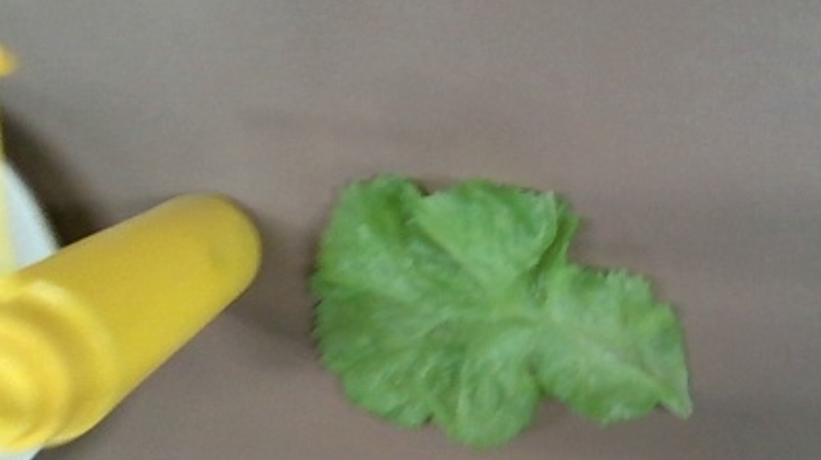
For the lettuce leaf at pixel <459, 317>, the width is 10 cm.
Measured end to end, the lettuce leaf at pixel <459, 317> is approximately 15 cm.
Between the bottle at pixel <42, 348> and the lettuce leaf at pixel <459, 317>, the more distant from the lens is the lettuce leaf.
